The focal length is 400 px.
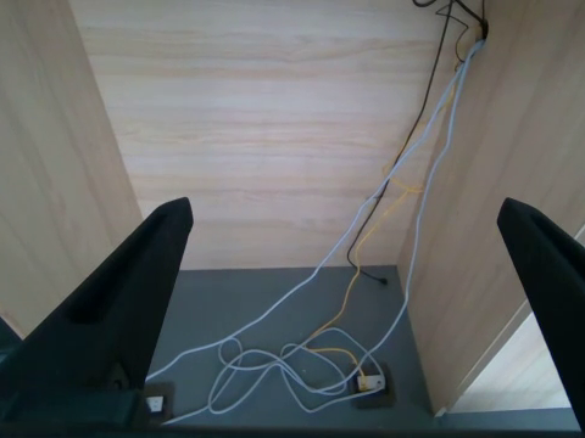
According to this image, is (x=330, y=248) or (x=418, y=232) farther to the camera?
(x=330, y=248)

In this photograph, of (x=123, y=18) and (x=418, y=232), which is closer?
(x=123, y=18)

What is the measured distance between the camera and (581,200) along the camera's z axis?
1.727 ft

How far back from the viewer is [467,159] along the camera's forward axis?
82.8 cm

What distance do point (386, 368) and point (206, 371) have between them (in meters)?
0.47

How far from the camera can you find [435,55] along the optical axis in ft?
2.72

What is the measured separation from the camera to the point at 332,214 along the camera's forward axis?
113.0cm

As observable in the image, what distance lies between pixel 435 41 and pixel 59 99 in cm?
69.3

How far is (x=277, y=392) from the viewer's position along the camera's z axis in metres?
1.04

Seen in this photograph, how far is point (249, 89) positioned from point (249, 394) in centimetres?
72.9

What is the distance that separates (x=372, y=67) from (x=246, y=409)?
2.770ft

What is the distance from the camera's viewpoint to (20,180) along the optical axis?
61.0 cm

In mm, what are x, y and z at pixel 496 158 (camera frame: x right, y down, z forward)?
(369, -108, 725)

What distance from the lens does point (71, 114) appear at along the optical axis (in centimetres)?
75.9

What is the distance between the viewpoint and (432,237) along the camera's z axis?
3.295 feet

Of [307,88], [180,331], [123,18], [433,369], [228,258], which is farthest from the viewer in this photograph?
[228,258]

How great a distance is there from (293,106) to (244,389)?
27.57 inches

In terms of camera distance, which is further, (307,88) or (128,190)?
(128,190)

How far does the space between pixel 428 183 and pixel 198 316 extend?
2.362 feet

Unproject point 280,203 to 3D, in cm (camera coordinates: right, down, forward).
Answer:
(-2.8, -3.8, 110.0)

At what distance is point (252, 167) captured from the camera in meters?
1.01

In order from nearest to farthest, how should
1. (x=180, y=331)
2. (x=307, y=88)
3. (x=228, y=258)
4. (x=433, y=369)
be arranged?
(x=307, y=88) < (x=433, y=369) < (x=180, y=331) < (x=228, y=258)

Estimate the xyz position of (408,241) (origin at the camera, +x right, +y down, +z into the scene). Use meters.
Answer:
(0.336, 0.066, 1.167)
